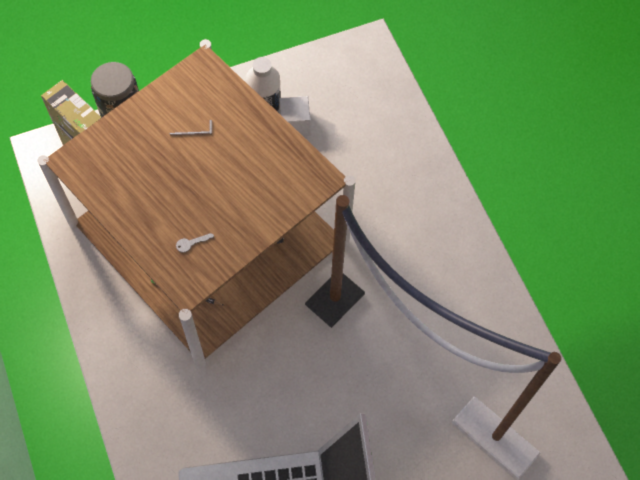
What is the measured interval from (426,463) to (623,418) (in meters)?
1.05

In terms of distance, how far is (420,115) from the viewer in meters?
1.64

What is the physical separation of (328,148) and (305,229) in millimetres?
159

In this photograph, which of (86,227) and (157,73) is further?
(157,73)

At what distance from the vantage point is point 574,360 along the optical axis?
2322 mm

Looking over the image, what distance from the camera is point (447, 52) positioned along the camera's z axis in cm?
270.4

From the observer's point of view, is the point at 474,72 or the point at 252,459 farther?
the point at 474,72

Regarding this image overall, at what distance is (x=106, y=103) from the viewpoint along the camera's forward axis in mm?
1517

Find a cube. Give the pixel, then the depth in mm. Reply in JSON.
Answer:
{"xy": [296, 113], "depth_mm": 1576}

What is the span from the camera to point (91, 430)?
223.2cm

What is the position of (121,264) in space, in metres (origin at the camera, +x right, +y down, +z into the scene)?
(-0.310, 0.038, 1.500)

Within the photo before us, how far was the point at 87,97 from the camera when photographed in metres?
2.62

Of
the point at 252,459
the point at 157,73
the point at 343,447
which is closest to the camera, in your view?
the point at 343,447

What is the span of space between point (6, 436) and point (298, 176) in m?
1.06

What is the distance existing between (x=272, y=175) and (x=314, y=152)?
0.07 m

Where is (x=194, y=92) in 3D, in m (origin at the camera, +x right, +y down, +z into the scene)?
(-0.183, -0.216, 1.405)

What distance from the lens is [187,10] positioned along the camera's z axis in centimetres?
275.3

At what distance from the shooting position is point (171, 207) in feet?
4.35
